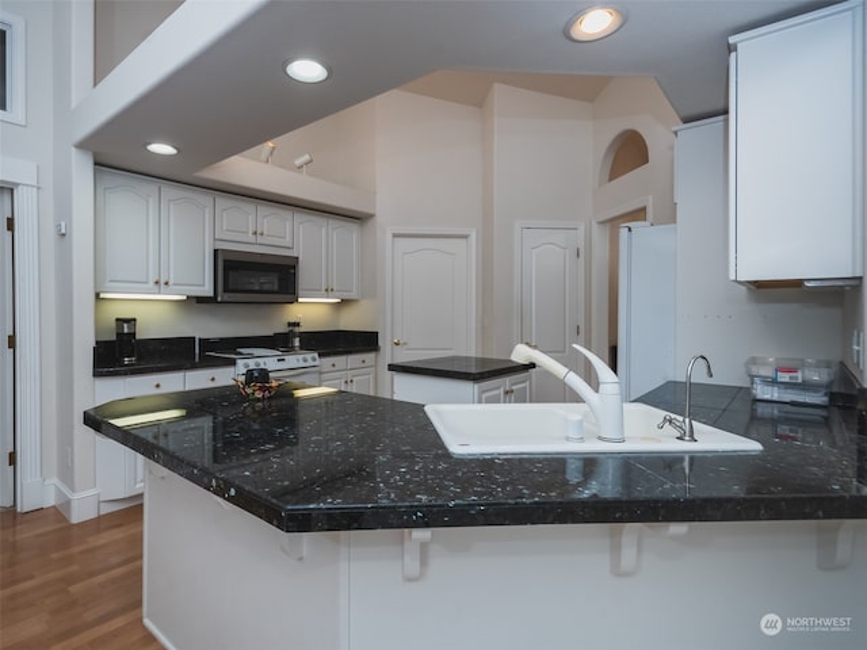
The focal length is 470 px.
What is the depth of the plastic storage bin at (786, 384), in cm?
174.9
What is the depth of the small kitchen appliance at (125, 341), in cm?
310.9
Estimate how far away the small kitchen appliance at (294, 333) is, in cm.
440.6
